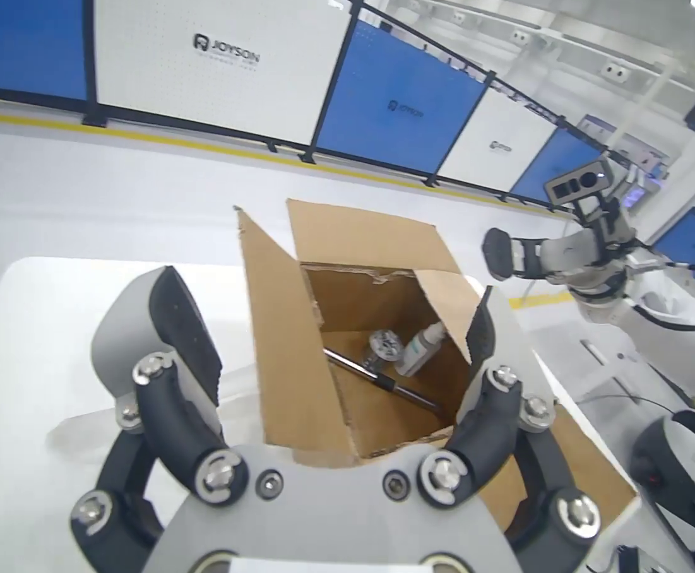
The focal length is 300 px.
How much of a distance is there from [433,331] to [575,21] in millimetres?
7649

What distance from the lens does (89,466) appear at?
289mm

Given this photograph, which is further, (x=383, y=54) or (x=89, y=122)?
(x=383, y=54)

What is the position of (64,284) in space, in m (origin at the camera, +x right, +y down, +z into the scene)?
(-0.406, -0.001, 0.400)

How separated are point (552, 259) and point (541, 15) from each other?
7558mm

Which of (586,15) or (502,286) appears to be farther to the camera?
(586,15)

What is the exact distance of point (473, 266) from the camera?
233.9cm

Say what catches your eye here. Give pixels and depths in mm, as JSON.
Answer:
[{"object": "small white bottle", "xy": [421, 349], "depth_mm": 467}]

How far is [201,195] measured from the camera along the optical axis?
161.7cm

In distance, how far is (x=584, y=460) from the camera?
0.33 metres

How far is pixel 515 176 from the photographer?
143.08 inches

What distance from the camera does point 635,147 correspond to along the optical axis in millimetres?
5292

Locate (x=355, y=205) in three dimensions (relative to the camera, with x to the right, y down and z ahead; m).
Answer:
(0.065, -0.615, 2.267)

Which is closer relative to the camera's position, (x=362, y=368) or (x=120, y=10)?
(x=362, y=368)

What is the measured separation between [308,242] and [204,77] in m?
2.05

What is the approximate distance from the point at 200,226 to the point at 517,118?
10.583ft

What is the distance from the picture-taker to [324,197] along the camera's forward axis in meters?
2.17

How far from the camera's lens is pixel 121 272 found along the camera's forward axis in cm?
45.0
